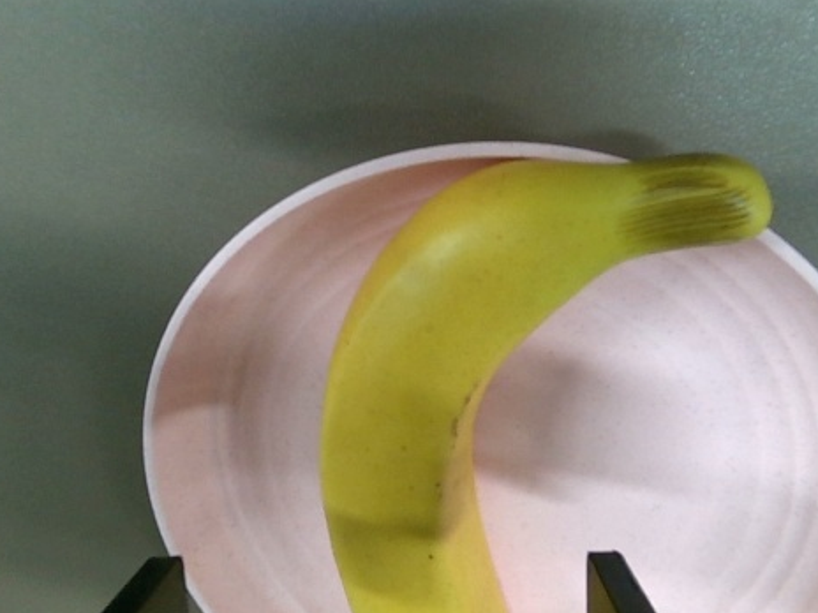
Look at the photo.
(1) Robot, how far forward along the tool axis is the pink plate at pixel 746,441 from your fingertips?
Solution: Approx. 1.4 centimetres.
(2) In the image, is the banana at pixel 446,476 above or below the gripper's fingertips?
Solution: Above.
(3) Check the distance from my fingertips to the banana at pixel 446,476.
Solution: Approx. 2.7 centimetres.
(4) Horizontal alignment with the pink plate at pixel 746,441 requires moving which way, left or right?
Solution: Right.
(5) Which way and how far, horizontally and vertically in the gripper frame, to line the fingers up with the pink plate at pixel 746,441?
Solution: Right: 9.2 centimetres / up: 2.7 centimetres.
